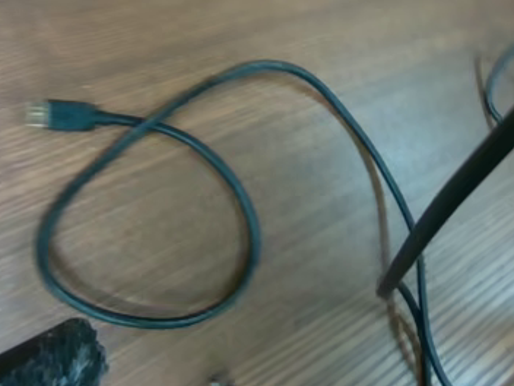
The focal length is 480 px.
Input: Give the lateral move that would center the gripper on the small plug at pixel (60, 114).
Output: 13.2cm to the left
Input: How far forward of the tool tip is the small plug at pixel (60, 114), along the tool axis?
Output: 15.1cm
